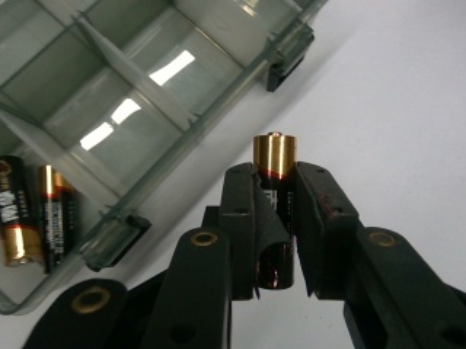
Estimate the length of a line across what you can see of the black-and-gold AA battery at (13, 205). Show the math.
True span ~ 4.9 cm
Endpoints: (5, 155), (24, 263)
Span in the image = sqrt((24 - 5)**2 + (263 - 155)**2) = 110 px
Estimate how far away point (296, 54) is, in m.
0.143
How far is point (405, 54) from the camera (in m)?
0.183
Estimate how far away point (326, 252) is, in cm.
6.8
